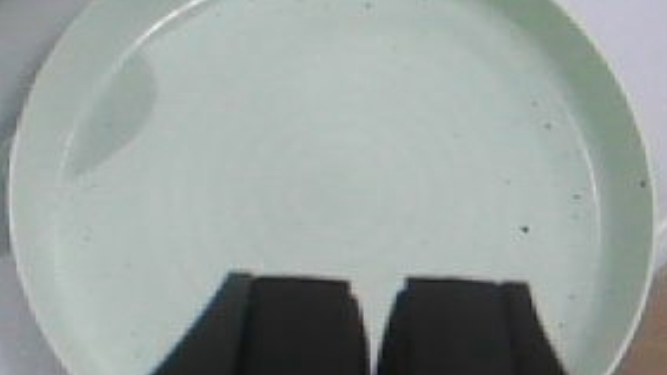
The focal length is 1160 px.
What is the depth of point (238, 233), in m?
0.340
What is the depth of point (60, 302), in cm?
31.6
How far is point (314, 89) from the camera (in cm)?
36.6
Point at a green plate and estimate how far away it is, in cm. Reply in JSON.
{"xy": [338, 96], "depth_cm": 36.6}
